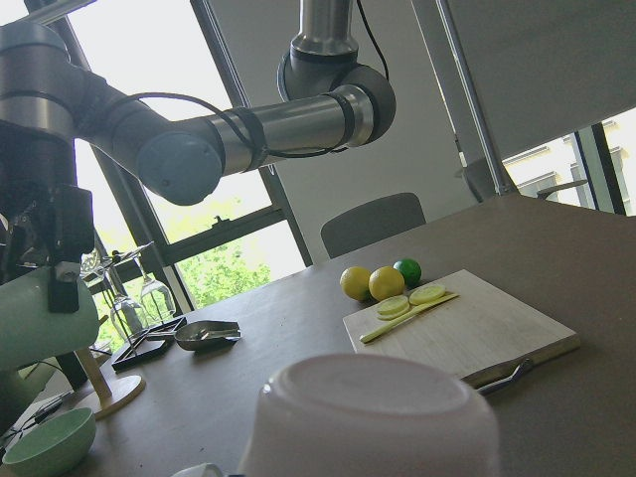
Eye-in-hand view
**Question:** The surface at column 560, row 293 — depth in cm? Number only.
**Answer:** 63.9

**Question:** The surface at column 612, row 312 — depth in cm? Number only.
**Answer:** 54.9

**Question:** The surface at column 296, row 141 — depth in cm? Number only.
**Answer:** 61.4

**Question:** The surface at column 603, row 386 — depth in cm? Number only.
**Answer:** 43.8

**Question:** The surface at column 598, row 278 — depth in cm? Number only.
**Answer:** 64.1

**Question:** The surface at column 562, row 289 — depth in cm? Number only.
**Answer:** 64.9

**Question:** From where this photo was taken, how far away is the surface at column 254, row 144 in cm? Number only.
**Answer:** 56.5

